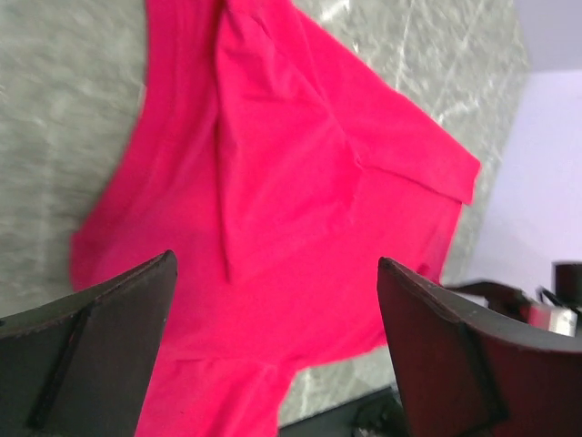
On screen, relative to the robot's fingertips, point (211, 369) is lower.
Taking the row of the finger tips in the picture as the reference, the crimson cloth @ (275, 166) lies above it.
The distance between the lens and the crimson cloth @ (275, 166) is 29.8 cm.
